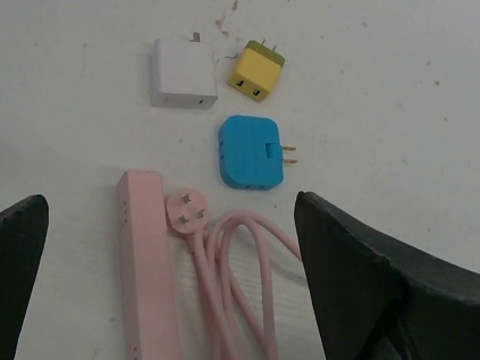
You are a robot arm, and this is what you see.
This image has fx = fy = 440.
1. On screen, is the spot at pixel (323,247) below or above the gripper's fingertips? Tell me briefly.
In the camera image, the spot at pixel (323,247) is below the gripper's fingertips.
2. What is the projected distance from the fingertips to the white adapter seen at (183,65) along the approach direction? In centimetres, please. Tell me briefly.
22.2 centimeters from the fingertips.
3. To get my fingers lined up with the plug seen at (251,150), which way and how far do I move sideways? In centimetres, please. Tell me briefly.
Something like 5.7 centimeters right.
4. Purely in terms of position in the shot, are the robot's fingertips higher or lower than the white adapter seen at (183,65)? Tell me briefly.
The robot's fingertips are lower in the shot.
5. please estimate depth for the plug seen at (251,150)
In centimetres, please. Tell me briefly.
It's roughly 38.9 centimeters from the lens.
